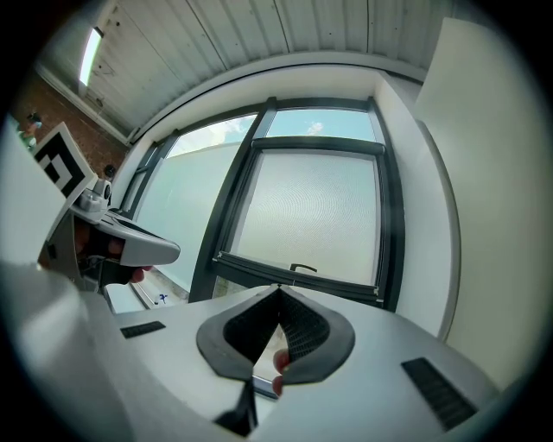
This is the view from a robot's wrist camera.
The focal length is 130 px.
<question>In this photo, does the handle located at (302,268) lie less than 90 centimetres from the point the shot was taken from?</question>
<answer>Yep.</answer>
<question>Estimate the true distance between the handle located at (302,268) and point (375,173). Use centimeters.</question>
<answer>67.7 centimetres.</answer>
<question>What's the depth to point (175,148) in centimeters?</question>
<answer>142.3 centimetres.</answer>
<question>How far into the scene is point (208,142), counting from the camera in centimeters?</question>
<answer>116.9 centimetres.</answer>
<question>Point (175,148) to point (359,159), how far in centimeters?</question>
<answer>220.0 centimetres.</answer>
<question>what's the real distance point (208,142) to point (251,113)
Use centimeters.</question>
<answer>54.9 centimetres.</answer>
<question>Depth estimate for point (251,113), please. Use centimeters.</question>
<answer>112.5 centimetres.</answer>
